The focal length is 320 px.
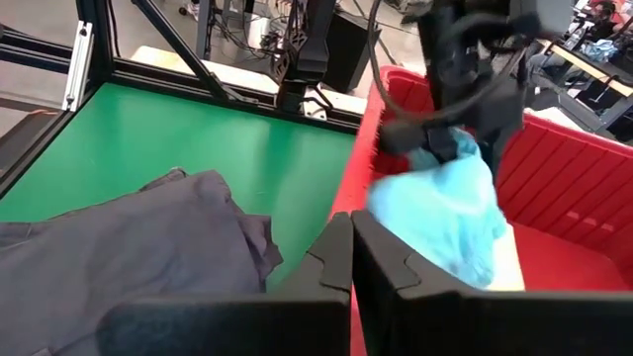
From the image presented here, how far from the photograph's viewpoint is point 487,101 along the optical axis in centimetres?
29.6

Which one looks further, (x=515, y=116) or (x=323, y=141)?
(x=323, y=141)

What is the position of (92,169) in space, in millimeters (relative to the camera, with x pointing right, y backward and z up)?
(-322, -460, 14)

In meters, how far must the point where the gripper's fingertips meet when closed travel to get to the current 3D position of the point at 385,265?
0.041

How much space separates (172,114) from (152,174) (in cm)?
16.8

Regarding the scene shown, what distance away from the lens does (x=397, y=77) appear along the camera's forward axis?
1.333 feet

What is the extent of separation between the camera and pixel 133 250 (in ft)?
1.159

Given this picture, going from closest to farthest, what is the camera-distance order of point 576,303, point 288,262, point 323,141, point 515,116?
point 576,303, point 515,116, point 288,262, point 323,141

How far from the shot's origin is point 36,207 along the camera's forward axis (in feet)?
1.290

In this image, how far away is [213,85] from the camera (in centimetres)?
64.7

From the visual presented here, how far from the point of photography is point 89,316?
0.309 m

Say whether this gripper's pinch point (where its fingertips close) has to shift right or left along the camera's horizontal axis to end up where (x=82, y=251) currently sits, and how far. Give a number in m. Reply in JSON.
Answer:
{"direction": "left", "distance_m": 0.260}

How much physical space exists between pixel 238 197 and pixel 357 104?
48.2 centimetres

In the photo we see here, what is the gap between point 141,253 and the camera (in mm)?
354

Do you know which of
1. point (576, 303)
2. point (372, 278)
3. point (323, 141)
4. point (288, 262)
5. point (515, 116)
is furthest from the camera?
point (323, 141)

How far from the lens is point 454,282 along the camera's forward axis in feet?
0.201

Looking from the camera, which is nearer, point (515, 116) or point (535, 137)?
point (515, 116)

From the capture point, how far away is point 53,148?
0.467 meters

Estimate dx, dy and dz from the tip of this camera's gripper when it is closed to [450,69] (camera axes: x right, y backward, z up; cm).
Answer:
(12.4, -20.9, 12.7)

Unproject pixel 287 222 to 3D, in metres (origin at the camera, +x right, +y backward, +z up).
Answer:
(-0.043, -0.495, -0.067)

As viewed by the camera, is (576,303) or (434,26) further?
(434,26)

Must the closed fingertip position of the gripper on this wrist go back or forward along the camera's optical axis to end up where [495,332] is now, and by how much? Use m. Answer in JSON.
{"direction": "back", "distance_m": 0.074}

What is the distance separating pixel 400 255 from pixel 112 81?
71.8cm

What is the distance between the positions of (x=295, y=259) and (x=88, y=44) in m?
0.516

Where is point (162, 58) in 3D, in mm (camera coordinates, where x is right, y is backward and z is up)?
(-346, -725, 273)

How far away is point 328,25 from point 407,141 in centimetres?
35.3

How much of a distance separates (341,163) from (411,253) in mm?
582
